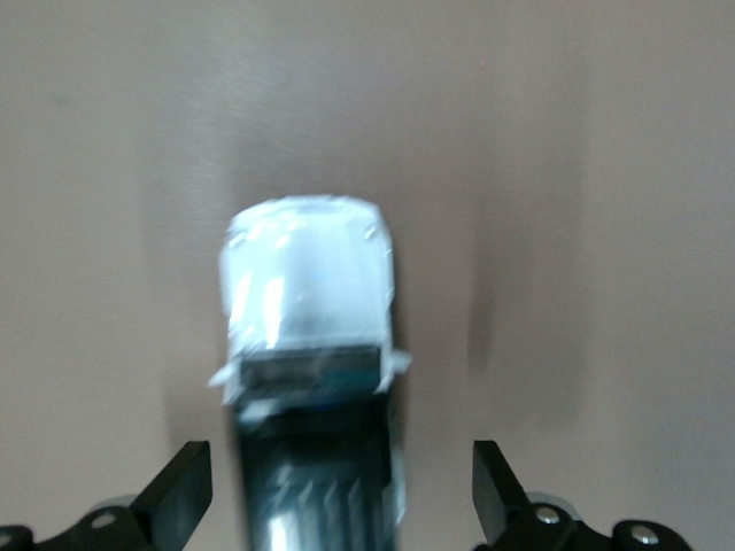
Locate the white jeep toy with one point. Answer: x=307, y=300
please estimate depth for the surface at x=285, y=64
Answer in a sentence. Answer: The surface at x=285, y=64 has a depth from the camera of 14.7 centimeters.
